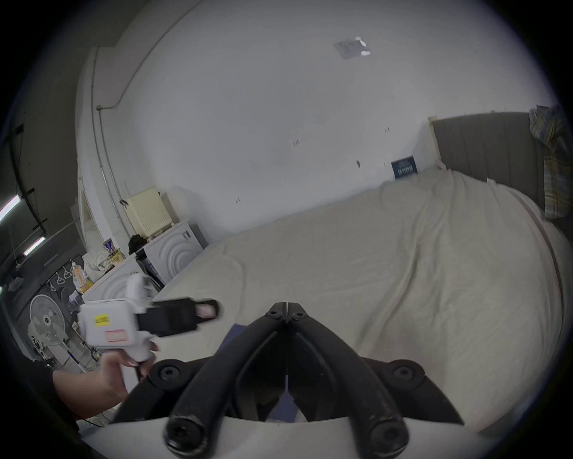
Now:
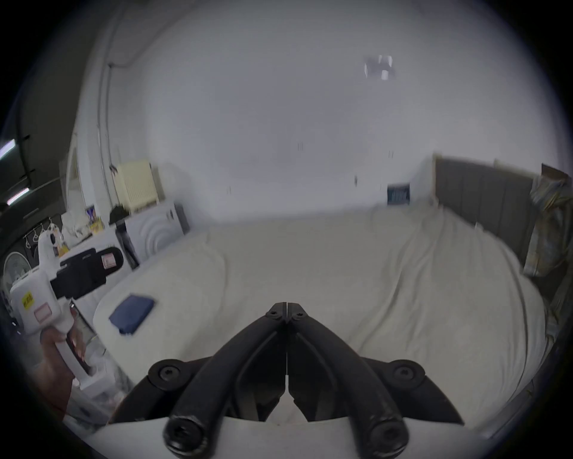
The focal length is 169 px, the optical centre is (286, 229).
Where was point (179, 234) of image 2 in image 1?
[199, 251]
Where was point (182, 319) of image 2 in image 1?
[205, 326]
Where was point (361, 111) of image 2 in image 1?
[346, 93]
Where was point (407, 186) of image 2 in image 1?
[411, 158]
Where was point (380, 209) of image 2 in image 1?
[388, 185]
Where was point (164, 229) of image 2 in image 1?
[184, 248]
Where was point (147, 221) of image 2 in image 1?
[165, 244]
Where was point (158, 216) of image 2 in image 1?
[175, 238]
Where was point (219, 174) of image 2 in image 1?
[225, 186]
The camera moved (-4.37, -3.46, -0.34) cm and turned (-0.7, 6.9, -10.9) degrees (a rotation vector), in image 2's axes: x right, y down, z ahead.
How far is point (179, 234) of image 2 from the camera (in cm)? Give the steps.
Match in image 1: (199, 251)
Lens distortion: too large to triangulate
Estimated depth ≈ 145.1 cm
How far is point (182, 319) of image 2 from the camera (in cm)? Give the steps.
Match in image 1: (205, 326)
Lens distortion: too large to triangulate
Estimated depth ≈ 43.7 cm
